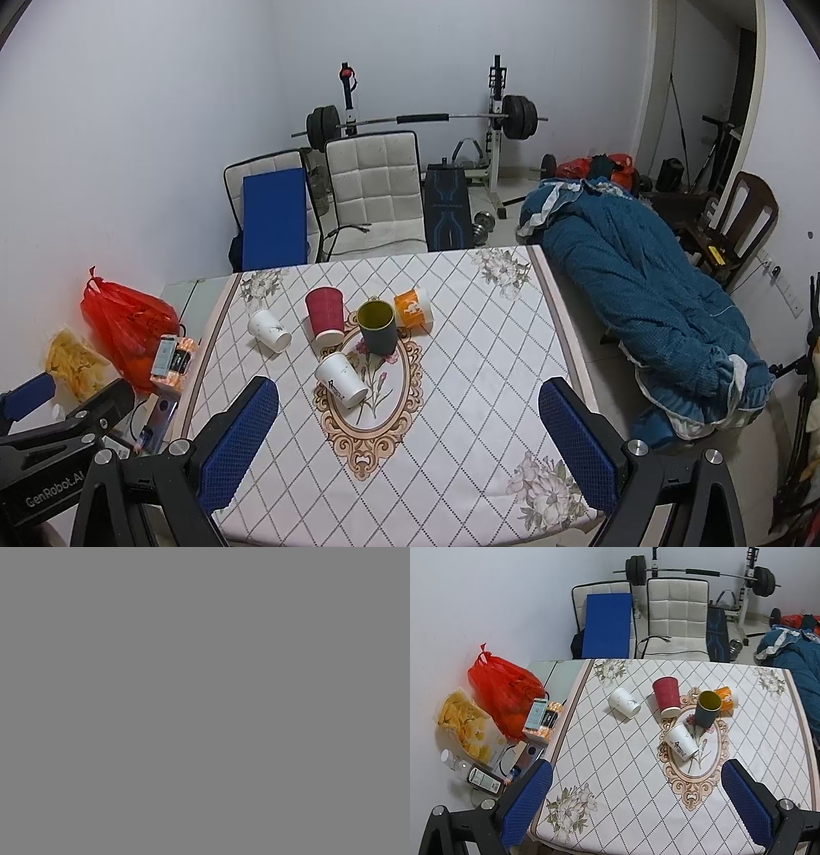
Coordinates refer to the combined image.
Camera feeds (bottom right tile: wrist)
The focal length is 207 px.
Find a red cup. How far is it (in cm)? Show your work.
Location: (667, 693)
Opposite edges: (663, 677), (673, 717)
Size in the image = sqrt((673 - 663)**2 + (717 - 677)**2) = 41 px
True size ~ 12.6 cm
Depth = focal length * true size / size in the image = 207 * 12.6 / 41 = 63.6 cm
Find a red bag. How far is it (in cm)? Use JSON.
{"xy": [503, 689], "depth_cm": 56.6}
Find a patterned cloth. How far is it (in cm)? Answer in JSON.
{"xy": [621, 774], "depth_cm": 54.1}
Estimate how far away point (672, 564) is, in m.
1.832
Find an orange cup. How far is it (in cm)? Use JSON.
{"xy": [725, 698], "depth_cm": 58.6}
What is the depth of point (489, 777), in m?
0.462
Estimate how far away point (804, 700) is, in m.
1.076
